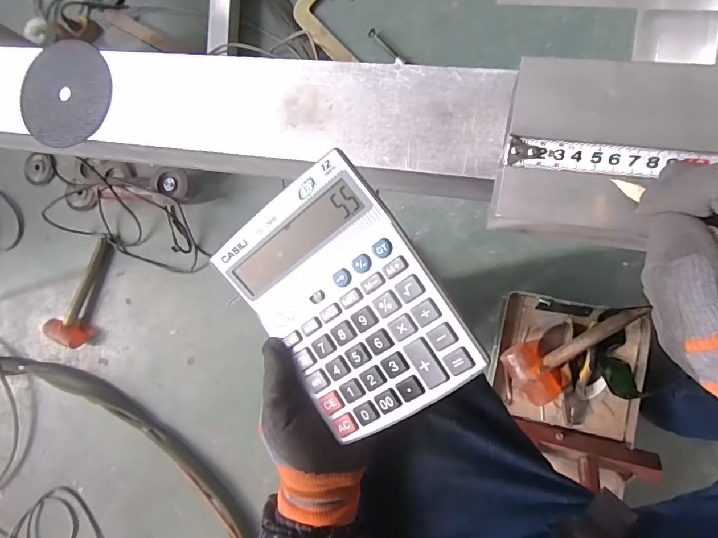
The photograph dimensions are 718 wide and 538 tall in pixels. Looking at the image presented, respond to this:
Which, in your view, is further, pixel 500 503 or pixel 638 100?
pixel 500 503

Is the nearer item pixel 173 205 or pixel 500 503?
pixel 500 503

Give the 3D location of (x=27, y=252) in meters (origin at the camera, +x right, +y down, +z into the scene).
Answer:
(-0.869, -0.042, 1.111)

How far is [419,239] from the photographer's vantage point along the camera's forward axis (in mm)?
942

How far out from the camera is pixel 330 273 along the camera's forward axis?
1.089 feet

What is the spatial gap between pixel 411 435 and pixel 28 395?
115.1 cm

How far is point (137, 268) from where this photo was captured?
106.4 cm

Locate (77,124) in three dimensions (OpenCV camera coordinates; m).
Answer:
(-0.330, -0.169, 0.497)

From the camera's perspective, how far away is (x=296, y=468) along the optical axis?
1.073ft

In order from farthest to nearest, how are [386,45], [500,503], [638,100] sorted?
[386,45]
[500,503]
[638,100]

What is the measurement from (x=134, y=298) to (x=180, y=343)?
0.548 feet

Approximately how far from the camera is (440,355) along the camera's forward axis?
30.7cm

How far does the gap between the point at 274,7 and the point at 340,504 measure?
1.053 m

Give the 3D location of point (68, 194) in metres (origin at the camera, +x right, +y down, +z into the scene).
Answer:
(-0.743, -0.192, 1.085)

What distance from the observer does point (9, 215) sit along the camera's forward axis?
1.171 metres

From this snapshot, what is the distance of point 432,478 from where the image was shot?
388 mm

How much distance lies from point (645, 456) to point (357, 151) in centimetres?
71.7

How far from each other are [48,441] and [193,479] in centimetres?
41.5

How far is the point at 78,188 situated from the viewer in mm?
1092

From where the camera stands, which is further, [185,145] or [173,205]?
[173,205]

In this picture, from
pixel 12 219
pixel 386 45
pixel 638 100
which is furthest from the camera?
pixel 12 219

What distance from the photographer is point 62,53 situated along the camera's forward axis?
0.474m

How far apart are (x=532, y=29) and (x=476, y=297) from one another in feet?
1.837
